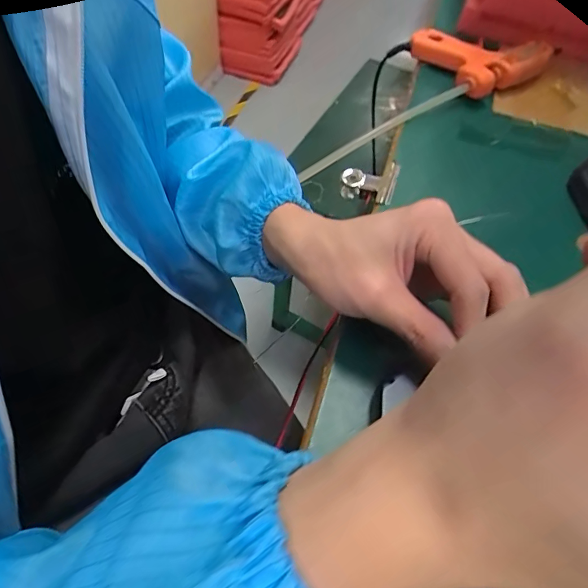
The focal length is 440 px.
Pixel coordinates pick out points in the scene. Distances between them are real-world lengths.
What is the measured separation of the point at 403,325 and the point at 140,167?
20.0cm

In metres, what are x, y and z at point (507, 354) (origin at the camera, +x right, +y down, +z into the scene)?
(0.035, 0.010, 0.072)

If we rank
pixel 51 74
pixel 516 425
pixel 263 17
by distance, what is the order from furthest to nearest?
pixel 263 17 > pixel 51 74 > pixel 516 425

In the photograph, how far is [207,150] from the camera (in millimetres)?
362

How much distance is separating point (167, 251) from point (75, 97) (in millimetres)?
154

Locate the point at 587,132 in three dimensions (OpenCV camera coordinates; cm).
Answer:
(29.2, -16.0, 43.7)

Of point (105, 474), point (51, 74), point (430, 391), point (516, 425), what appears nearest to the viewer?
point (516, 425)

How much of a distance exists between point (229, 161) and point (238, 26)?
5.106ft

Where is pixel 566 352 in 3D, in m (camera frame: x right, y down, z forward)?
(0.038, 0.008, 0.061)

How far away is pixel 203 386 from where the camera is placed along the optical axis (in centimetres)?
42.4

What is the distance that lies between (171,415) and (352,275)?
0.221 m

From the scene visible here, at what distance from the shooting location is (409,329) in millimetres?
229

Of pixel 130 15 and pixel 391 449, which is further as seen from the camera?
pixel 130 15

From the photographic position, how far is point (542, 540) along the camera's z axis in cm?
7.6

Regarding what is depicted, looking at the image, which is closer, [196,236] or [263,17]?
[196,236]

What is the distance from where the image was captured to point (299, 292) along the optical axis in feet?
3.473

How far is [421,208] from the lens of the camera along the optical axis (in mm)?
233

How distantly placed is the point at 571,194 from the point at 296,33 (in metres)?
1.833

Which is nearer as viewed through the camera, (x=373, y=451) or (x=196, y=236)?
(x=373, y=451)

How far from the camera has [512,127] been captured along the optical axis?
1.356 ft

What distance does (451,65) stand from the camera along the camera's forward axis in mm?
443

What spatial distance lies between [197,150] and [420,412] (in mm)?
325

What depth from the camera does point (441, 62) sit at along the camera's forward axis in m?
0.457
